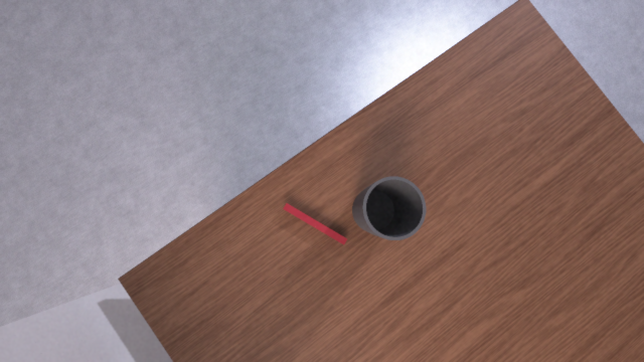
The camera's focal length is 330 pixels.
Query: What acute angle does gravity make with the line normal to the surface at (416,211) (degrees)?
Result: approx. 89 degrees
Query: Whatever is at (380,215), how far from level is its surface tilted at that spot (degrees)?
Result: approx. 0 degrees
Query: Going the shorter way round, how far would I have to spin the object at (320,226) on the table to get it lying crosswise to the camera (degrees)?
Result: approx. 30 degrees
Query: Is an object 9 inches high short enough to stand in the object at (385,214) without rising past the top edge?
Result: no
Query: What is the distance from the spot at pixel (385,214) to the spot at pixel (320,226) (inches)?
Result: approx. 5 inches
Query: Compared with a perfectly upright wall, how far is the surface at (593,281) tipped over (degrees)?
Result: approx. 90 degrees
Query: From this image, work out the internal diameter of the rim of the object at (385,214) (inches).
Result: approx. 3 inches
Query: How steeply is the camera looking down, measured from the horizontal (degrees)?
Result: approx. 83 degrees
